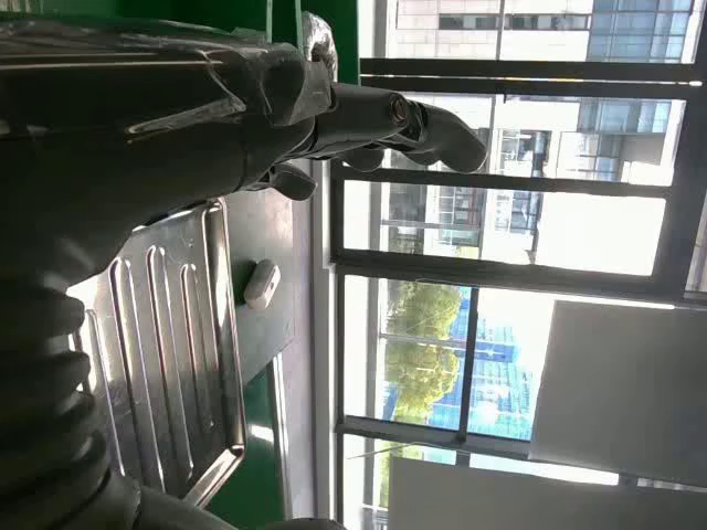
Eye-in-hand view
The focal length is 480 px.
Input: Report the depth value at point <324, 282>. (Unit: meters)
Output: Roughly 2.34 metres from the viewpoint.
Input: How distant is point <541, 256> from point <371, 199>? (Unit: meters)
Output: Straight line: 0.82 metres.
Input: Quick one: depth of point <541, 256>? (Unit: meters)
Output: Its depth is about 2.04 metres.
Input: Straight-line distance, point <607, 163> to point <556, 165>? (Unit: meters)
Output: Roughly 0.20 metres.
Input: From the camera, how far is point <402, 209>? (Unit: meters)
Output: Somewhere near 2.22 metres.
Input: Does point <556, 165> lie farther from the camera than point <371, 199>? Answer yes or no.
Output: No
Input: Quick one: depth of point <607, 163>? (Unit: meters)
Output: Roughly 1.87 metres from the viewpoint.
